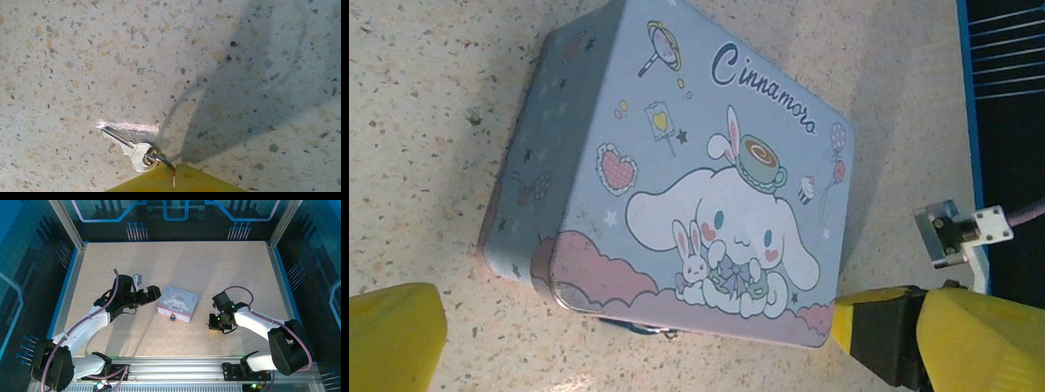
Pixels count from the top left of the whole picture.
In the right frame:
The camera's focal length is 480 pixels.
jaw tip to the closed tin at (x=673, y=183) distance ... 10.0 cm
